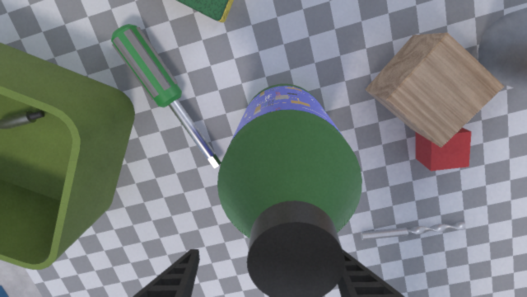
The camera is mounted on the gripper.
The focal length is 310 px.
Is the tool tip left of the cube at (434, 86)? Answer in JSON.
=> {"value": true}
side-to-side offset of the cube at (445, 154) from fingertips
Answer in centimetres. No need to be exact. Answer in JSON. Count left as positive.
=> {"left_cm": -14}
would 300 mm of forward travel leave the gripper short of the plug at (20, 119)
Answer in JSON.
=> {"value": false}
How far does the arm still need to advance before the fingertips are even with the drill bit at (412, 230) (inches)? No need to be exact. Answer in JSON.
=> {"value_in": 6}
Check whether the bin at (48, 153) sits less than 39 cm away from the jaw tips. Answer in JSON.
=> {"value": true}
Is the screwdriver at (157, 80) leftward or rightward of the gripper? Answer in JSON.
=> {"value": "left"}
